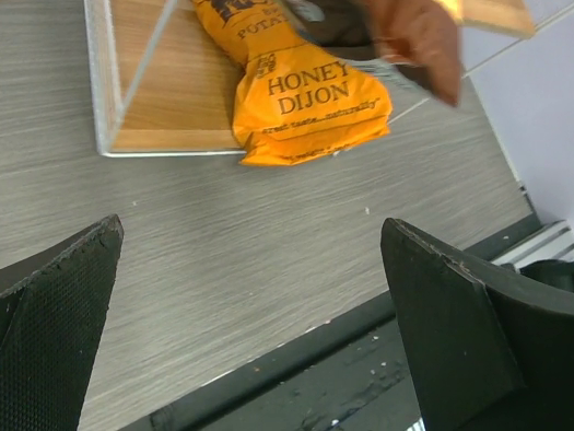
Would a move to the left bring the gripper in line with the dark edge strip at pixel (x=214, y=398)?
yes

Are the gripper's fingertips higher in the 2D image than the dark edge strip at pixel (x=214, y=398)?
yes

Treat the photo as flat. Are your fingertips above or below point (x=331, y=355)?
above

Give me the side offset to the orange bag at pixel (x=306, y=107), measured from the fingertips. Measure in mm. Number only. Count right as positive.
49

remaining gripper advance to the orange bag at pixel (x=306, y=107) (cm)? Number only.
26.2

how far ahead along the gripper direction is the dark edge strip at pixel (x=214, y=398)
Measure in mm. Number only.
6

